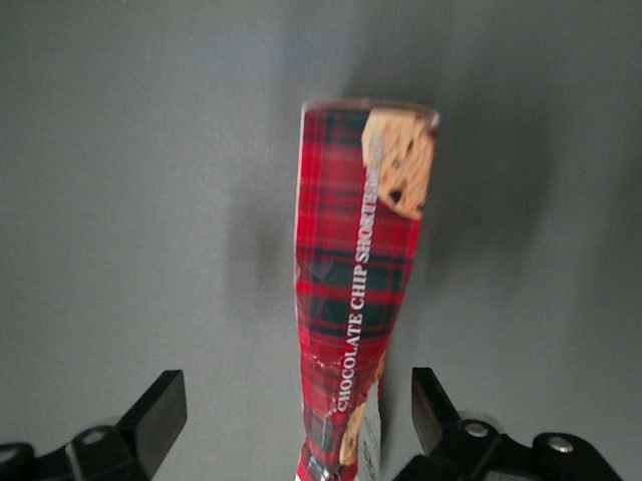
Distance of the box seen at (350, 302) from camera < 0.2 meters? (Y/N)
Y
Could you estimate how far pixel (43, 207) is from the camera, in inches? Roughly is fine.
The camera is 8 inches from pixel (43, 207).
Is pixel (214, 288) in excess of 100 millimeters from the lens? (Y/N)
Y
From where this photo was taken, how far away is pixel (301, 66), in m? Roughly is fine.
It's about 0.18 meters away.
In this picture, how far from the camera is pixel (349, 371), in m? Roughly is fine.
The depth is 0.15 meters.
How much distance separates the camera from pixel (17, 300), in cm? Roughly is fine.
23 centimeters or so.
